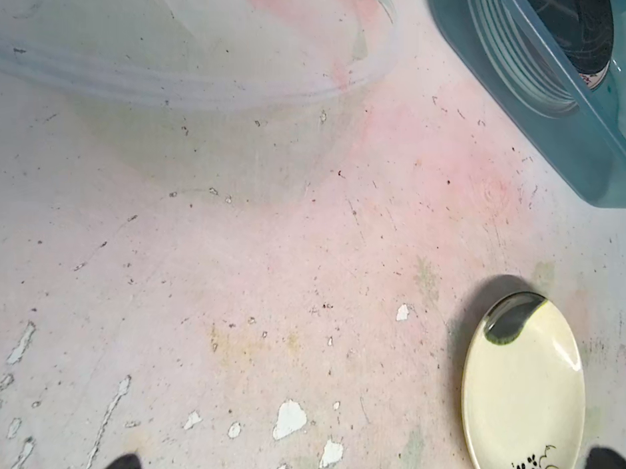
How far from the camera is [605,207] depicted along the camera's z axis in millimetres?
432

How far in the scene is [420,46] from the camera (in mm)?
345

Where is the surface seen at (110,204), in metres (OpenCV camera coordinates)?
(-0.097, -0.014, 0.230)

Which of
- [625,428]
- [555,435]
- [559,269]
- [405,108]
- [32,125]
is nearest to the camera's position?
[32,125]

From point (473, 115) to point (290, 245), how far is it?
20.4 cm

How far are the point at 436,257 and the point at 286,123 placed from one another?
0.145 metres

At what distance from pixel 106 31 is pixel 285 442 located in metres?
0.225

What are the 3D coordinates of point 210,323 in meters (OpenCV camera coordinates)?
(-0.052, 0.044, 0.247)

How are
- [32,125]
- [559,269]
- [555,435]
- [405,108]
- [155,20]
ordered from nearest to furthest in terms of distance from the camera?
[32,125], [155,20], [405,108], [555,435], [559,269]

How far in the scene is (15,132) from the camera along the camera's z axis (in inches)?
8.47

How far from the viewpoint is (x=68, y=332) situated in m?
0.218

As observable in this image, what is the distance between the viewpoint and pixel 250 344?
256mm

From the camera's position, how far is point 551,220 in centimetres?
40.6

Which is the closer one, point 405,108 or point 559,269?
point 405,108

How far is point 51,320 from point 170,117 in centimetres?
10.6

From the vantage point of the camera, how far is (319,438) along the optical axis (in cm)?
27.0

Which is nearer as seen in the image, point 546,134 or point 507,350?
point 507,350

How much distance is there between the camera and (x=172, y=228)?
0.797 ft

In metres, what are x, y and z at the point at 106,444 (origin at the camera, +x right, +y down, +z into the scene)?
(-0.092, 0.088, 0.221)

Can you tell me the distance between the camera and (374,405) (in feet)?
0.953

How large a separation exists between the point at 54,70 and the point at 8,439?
0.153 metres

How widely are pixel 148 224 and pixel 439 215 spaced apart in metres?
0.204

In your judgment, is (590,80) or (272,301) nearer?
(272,301)
